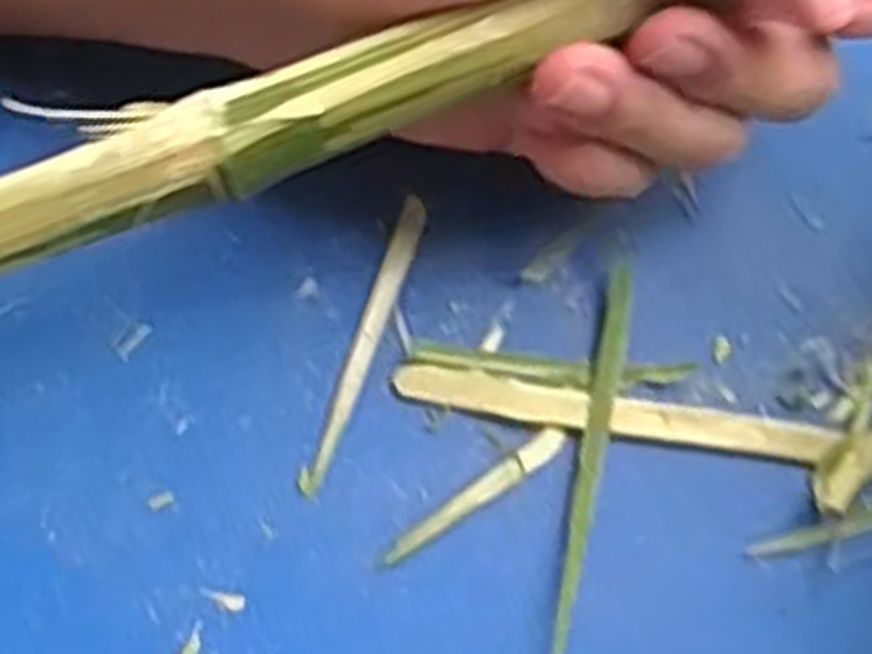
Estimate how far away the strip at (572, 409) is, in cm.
29.5
